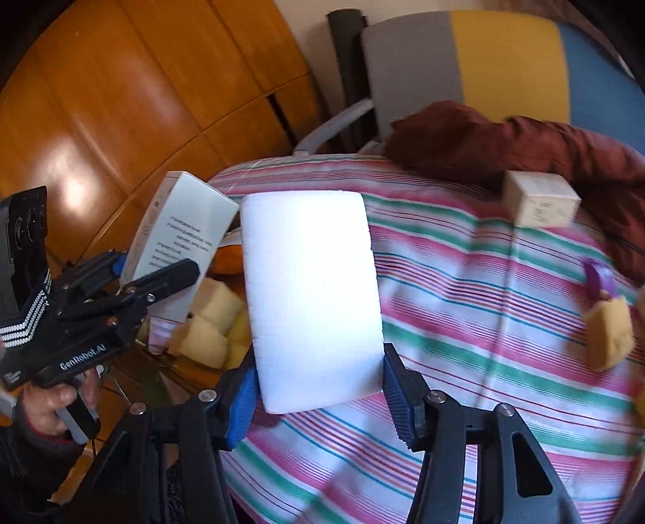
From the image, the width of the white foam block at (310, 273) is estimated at 5.6 cm.
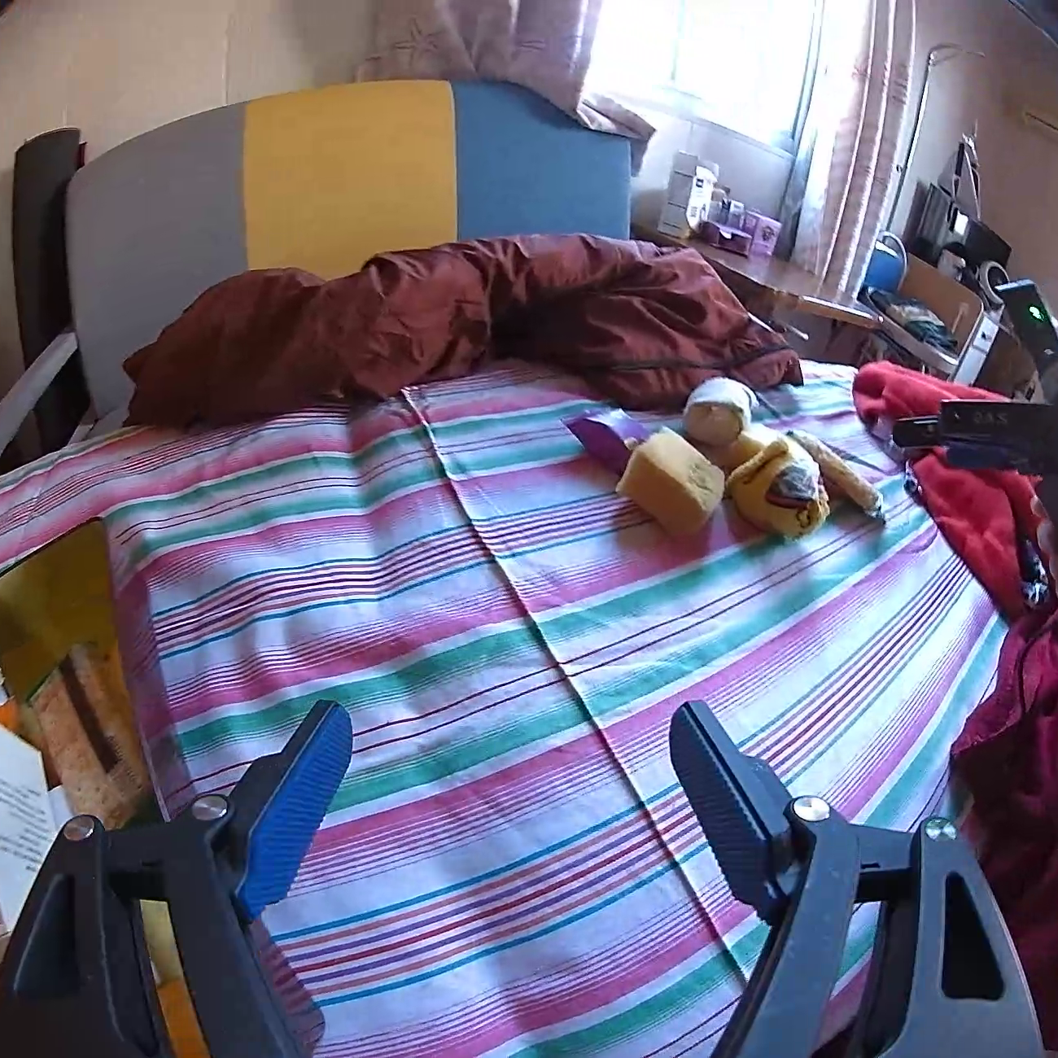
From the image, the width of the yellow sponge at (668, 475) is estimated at 6.1 cm.
